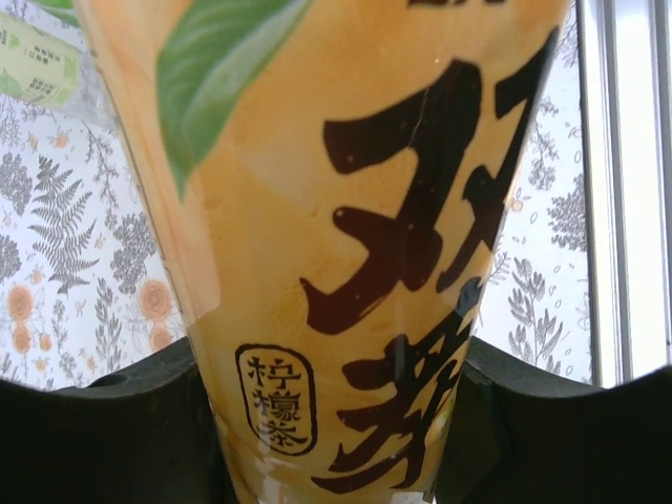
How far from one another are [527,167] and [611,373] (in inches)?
6.17

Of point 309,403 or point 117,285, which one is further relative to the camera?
point 117,285

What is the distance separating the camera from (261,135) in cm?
4.5

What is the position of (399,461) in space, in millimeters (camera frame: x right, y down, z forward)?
(13, 41, 81)

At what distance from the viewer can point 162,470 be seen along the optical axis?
0.218 ft

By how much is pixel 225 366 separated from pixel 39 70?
36.4 cm

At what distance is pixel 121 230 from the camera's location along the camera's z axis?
422mm

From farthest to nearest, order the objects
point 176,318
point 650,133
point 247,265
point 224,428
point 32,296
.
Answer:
point 32,296 > point 176,318 > point 650,133 > point 224,428 > point 247,265

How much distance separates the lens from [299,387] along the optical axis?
0.064 m

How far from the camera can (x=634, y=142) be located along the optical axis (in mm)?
279

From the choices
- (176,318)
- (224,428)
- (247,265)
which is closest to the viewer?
(247,265)

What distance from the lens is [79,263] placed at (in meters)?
0.441

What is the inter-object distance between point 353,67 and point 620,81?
0.325m

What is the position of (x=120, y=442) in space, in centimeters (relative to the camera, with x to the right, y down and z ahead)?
(-2.9, 2.6, 5.6)

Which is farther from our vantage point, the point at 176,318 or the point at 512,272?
the point at 176,318

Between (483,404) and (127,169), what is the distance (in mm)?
433

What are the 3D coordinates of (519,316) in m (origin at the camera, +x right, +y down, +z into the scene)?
(0.139, 0.047, 0.303)

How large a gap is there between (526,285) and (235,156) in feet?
0.985

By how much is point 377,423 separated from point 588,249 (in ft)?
0.918

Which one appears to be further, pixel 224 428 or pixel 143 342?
pixel 143 342

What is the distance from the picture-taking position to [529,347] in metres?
0.301

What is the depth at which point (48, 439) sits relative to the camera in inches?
1.71

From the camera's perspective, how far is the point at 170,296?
403 mm
